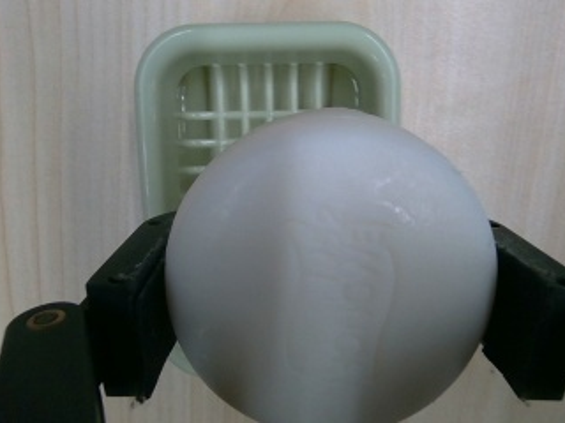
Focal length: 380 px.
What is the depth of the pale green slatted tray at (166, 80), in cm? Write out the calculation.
True size ≈ 7.9 cm
Edge pixels: (138, 133), (379, 39)
Size in the image = √((379 - 138)² + (133 - 39)²) = 259 px
Depth = focal length × true size / size in the image = 380 × 7.9 / 259 = 11.6 cm
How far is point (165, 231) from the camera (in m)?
0.084
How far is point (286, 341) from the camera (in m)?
0.068
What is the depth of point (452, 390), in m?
0.176
